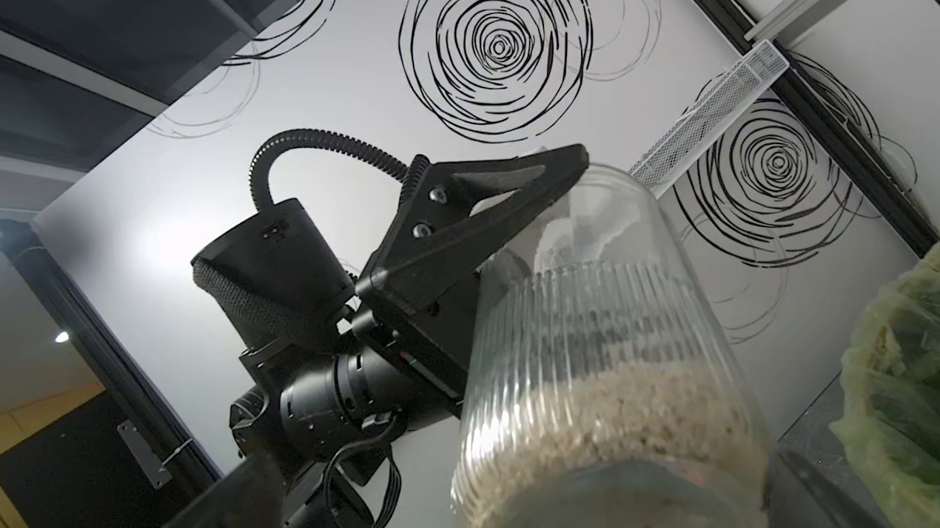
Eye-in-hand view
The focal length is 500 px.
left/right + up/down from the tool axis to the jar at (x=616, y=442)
Right: 18 millimeters; up: 2 millimeters.
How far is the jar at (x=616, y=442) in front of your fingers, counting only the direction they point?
5 millimeters.
